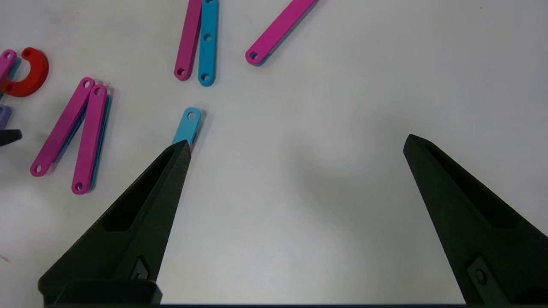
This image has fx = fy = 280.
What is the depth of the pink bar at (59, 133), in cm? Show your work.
True size ≈ 12.8 cm
Opposite edges: (35, 176), (91, 79)
Apparent size = √((91 - 35)² + (176 - 79)²) = 112 px
Distance from the camera = focal length × true size / apparent size = 280 × 12.8 / 112 = 32.0 cm
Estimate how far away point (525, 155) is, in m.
0.257
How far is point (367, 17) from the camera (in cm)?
30.8
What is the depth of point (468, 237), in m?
0.082
